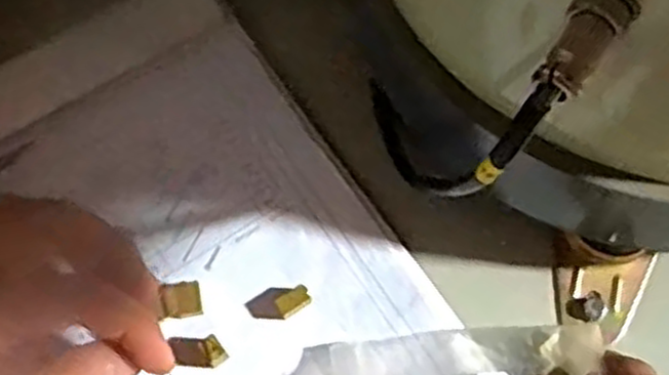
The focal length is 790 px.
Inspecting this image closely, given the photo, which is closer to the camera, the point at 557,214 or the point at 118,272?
the point at 118,272

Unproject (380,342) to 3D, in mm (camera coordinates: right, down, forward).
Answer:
(20, 67, 342)

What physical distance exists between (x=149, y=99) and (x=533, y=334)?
0.692 feet

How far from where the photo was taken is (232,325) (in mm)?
351

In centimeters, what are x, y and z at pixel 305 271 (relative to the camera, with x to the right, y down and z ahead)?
(-1.3, 3.8, 35.9)

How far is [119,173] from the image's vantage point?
0.374m

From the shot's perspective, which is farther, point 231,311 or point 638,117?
point 231,311

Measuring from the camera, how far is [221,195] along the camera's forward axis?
37.3 cm

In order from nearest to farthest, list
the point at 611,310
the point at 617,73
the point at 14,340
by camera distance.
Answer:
the point at 14,340 < the point at 617,73 < the point at 611,310

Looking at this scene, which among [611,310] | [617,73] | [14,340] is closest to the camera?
[14,340]

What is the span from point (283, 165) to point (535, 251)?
0.125m

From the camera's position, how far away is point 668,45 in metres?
0.306

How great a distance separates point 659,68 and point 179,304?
0.225m

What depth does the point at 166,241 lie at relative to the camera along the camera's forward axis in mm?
364

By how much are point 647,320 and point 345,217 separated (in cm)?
17.8

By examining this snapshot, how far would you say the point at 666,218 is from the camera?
0.347 meters

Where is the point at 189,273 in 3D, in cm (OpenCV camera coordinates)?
(-6.5, 3.9, 35.8)

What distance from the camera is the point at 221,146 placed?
382 mm

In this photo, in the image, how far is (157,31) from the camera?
0.401 m

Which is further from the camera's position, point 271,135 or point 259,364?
point 271,135

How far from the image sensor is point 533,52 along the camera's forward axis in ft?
1.041

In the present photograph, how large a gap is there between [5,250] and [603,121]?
0.784ft
